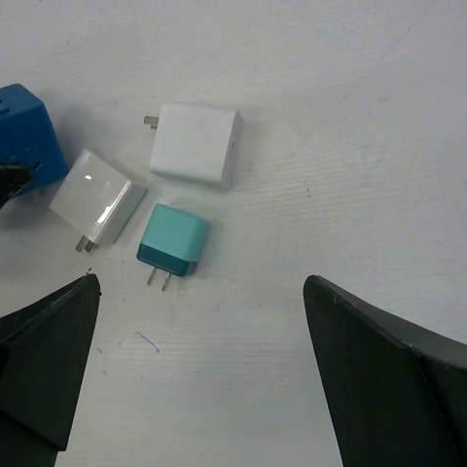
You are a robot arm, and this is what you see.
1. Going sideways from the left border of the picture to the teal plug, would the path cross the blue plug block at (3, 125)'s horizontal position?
yes
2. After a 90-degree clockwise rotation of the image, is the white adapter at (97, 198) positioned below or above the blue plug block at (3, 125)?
below
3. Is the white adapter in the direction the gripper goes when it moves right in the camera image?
no
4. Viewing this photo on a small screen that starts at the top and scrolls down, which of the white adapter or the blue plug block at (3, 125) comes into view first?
the blue plug block
